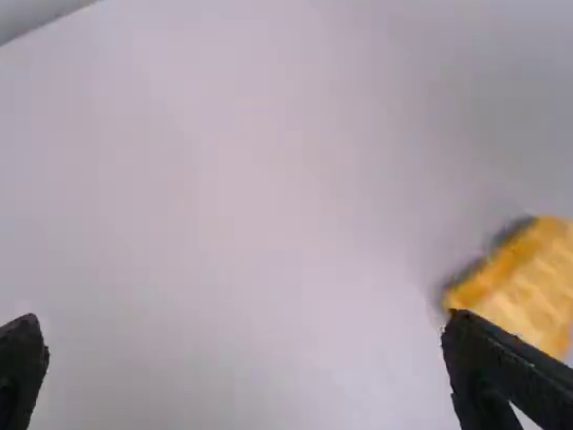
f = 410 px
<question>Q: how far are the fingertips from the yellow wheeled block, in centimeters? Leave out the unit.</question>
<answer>20.6</answer>
